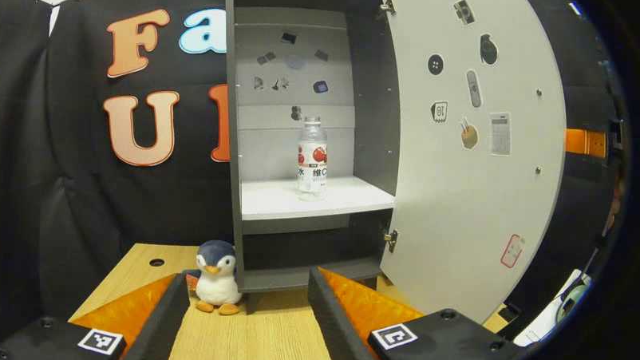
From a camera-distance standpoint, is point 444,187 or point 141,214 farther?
point 141,214

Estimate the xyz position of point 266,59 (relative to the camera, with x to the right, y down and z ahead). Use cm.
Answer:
(-14.0, -40.8, 68.3)

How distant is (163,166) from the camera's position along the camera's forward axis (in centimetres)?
83.4

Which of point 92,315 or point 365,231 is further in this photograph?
point 365,231

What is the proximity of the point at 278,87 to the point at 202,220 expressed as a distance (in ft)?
2.135

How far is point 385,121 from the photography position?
629 millimetres

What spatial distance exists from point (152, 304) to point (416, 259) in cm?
50.5

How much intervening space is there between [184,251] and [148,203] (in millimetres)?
266

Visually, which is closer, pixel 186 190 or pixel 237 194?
pixel 237 194

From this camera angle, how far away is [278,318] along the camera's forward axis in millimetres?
600

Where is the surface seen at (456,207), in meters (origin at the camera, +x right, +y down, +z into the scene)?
(0.237, 0.055, 0.394)

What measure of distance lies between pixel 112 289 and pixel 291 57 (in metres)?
1.006

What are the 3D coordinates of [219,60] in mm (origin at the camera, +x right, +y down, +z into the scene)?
(-350, -506, 807)

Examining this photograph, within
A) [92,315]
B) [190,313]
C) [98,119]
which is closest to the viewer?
[92,315]

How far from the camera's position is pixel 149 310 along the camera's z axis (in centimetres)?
8.8

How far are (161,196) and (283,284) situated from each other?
2.122 feet

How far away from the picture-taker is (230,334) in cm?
51.1

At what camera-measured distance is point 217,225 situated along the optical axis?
964mm

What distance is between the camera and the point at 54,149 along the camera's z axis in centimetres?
60.1

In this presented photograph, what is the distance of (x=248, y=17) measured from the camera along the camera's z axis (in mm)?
624

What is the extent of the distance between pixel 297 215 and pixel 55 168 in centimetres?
98.6

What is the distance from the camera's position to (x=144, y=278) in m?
0.644

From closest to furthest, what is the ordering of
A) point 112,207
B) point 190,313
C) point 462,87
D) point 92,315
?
point 92,315 → point 462,87 → point 190,313 → point 112,207
